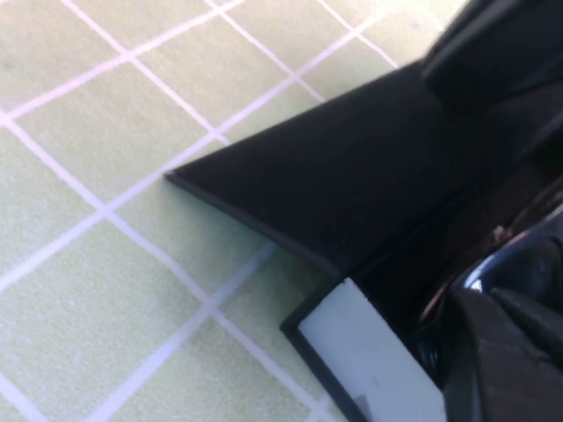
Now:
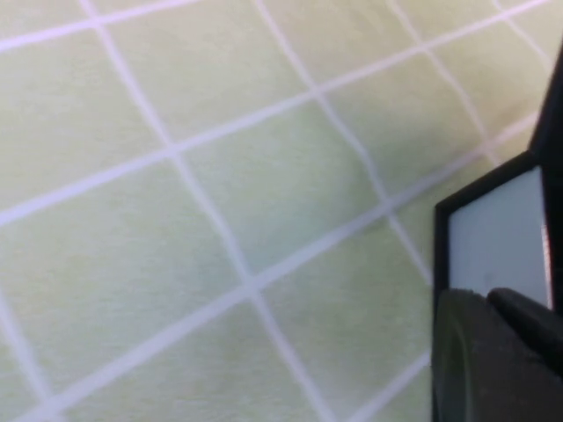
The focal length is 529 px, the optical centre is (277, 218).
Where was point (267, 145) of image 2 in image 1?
[59, 284]
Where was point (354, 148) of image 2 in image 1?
[161, 257]
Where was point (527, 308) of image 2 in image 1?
on the gripper
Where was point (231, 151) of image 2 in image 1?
[16, 305]
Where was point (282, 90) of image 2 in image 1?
[70, 218]
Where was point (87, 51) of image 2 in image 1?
out of view
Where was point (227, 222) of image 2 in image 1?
[21, 388]
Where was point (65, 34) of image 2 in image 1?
out of view
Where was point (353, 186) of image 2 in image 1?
[167, 299]
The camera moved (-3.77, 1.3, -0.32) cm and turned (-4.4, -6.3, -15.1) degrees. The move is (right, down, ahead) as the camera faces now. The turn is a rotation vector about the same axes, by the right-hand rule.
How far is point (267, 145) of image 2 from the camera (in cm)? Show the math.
Same point in image 1: (59, 284)
Lens distortion: small
With the camera's turn undone = (59, 284) rotated by (4.4, 6.3, 15.1) degrees = (120, 193)
Parallax in x = 120 - 267 = -147 px
Pixels from centre = 120 - 277 = -157 px
Depth = (focal length * move right - pixels from centre * move ahead) / parallax = (529 * (-3.77) - (-157) * (-0.32)) / (-147) = (-1994.33 - 50.24) / (-147) = -2044.57 / (-147) = 13.9 cm
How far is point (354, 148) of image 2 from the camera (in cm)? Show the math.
Same point in image 1: (161, 257)
Lens distortion: small
With the camera's turn undone = (161, 257) rotated by (4.4, 6.3, 15.1) degrees = (219, 193)
Parallax in x = 219 - 354 = -135 px
Pixels from centre = 219 - 277 = -58 px
Depth = (focal length * move right - pixels from centre * move ahead) / parallax = (529 * (-3.77) - (-58) * (-0.32)) / (-135) = (-1994.33 - 18.56) / (-135) = -2012.89 / (-135) = 14.9 cm
